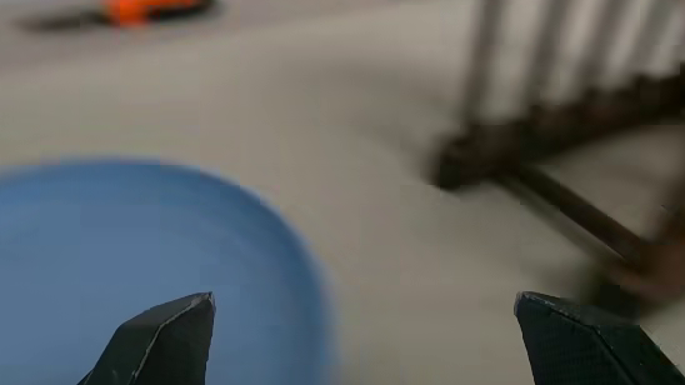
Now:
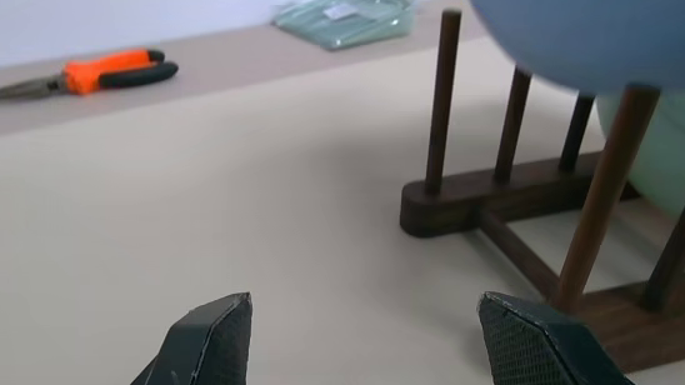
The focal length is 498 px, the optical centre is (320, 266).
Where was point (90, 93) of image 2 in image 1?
[127, 24]
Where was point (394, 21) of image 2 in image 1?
out of view
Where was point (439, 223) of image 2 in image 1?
[472, 174]
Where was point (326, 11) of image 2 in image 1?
out of view
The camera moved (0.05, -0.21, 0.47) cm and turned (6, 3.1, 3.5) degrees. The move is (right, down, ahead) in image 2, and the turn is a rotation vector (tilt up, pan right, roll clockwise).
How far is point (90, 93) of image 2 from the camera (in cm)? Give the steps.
In image 1: (127, 24)
Lens distortion: small
Without the rotation = (127, 24) rotated by (-6, -3.1, -3.5) degrees = (92, 93)
Disparity in x = 92 − 90 = 2 px, too small to triangulate
Depth ≈ 43.7 cm
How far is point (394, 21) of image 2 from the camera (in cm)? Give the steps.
In image 1: out of view, so can't triangulate
Depth ≈ 53.7 cm
